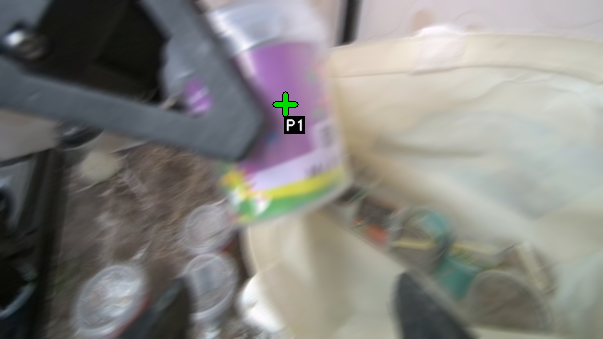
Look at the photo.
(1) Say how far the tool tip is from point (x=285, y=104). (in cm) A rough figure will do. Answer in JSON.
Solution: {"result_cm": 6}
